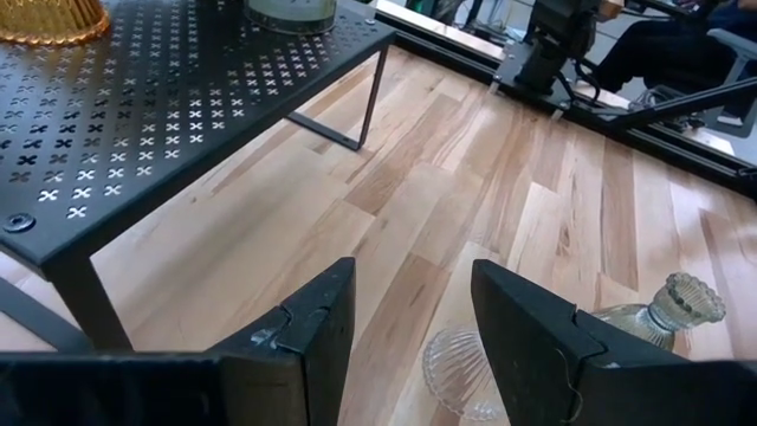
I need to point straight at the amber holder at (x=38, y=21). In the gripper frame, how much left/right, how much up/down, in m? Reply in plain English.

Aligning the claw with the amber holder at (x=38, y=21) in the gripper's own frame takes 0.21 m left and 0.09 m up.

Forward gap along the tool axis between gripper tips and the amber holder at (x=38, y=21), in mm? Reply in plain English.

Projected onto the approach axis, the distance from the fingertips to the amber holder at (x=38, y=21) comes to 151 mm.

